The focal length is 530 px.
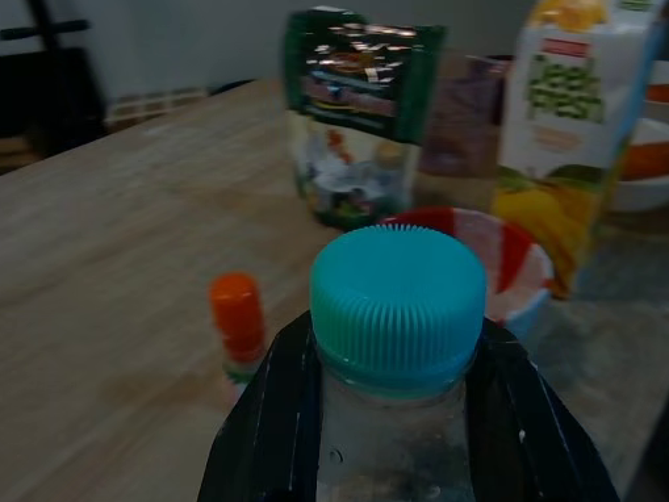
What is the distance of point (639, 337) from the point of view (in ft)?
1.237

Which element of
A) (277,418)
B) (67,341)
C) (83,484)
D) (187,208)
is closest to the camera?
(277,418)

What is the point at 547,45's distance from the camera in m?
0.334

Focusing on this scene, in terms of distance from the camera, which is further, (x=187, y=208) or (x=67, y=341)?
(x=187, y=208)

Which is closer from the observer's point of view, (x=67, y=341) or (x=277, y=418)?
(x=277, y=418)

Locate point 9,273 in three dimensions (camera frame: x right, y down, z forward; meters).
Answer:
(-0.293, 0.021, 0.482)

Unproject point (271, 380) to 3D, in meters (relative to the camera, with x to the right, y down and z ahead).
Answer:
(-0.009, 0.019, 0.076)

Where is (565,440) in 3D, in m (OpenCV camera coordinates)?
(0.030, 0.025, 0.068)

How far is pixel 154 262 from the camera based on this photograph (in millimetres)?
486

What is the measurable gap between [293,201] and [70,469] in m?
0.325

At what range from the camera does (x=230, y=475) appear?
0.212ft

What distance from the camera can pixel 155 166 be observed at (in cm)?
64.5

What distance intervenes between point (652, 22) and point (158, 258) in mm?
416

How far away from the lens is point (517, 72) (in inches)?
14.01

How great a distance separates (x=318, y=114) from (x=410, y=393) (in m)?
0.427

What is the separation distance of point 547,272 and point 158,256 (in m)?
0.337

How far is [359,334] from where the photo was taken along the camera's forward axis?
7.5 centimetres

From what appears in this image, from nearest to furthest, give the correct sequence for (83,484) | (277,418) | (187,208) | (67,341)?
(277,418) → (83,484) → (67,341) → (187,208)

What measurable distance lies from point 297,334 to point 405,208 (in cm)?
40.2

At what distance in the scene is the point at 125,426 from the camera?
1.123ft

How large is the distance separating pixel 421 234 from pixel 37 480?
0.328 m

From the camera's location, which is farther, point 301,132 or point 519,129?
point 301,132

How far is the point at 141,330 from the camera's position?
41.3 cm
